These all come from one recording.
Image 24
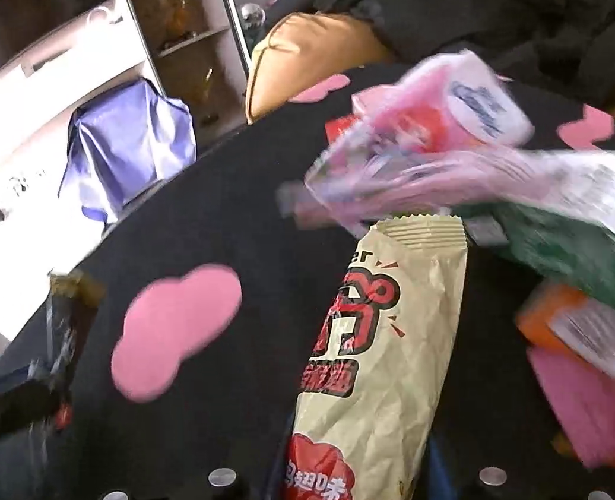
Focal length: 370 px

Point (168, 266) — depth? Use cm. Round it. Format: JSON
{"answer_cm": 22}
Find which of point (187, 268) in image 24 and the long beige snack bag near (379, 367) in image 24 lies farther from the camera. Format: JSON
{"answer": "point (187, 268) in image 24"}
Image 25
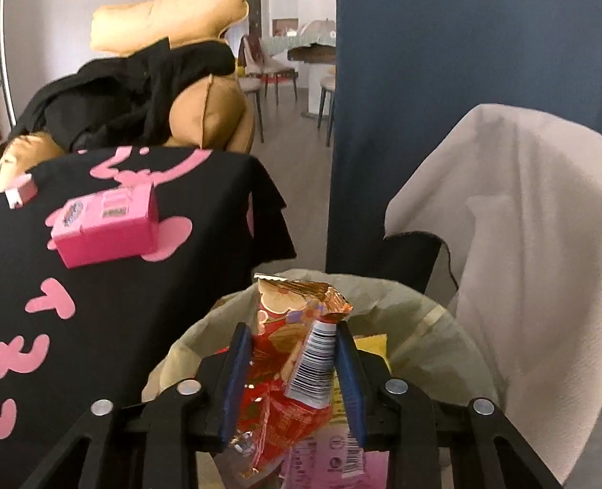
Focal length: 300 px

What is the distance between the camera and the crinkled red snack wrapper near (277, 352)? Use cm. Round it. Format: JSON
{"answer_cm": 12}
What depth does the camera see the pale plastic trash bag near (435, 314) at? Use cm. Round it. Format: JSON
{"answer_cm": 20}
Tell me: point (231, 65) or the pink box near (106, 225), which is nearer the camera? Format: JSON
{"answer": "pink box near (106, 225)"}
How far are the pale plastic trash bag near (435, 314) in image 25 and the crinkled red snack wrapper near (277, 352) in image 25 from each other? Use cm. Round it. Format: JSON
{"answer_cm": 14}
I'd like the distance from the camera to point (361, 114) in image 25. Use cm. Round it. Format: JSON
{"answer_cm": 32}
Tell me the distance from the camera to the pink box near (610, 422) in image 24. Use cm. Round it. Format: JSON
{"answer_cm": 8}
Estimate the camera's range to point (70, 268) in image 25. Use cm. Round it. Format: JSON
{"answer_cm": 24}
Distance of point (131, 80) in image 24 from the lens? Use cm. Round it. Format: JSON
{"answer_cm": 140}
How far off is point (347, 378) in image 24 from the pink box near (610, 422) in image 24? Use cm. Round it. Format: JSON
{"answer_cm": 10}
